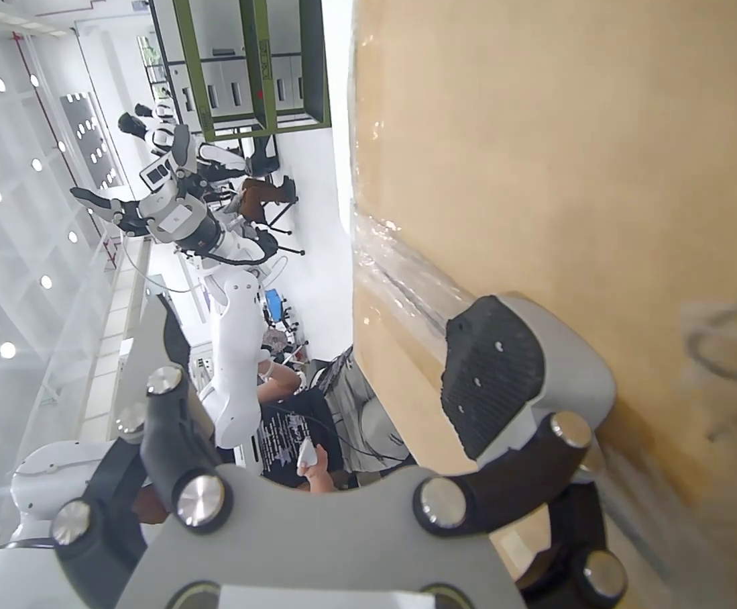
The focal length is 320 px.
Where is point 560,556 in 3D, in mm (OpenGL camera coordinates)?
(41, -54, -71)

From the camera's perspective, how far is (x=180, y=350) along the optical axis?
9.3 centimetres

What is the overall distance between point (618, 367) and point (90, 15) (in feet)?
23.100

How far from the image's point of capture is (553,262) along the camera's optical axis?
92 millimetres

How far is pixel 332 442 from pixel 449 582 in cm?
101.5

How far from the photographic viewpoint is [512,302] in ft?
0.292

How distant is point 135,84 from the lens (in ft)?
14.182

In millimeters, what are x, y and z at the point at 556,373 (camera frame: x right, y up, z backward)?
(43, -16, -76)

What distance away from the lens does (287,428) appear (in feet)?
3.273

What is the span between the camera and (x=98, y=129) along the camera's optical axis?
4510 mm

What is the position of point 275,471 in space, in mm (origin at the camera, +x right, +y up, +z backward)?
(-280, -498, -945)

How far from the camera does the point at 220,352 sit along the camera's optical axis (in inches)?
19.78

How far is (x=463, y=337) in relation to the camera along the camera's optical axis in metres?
0.099

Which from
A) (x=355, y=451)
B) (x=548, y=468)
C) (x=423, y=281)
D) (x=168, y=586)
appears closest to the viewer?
(x=168, y=586)

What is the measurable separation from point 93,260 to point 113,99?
267.4 centimetres

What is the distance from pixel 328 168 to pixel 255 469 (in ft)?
6.300

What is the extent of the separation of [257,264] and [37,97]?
7.284 metres

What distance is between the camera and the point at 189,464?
0.212 feet

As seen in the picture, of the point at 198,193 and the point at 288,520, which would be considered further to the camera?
the point at 198,193

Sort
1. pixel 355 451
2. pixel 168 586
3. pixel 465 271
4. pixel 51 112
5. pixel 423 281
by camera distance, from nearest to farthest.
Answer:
pixel 168 586
pixel 465 271
pixel 423 281
pixel 355 451
pixel 51 112

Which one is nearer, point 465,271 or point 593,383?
point 593,383

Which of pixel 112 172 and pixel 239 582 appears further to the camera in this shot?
pixel 112 172

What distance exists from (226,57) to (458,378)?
5.862 feet
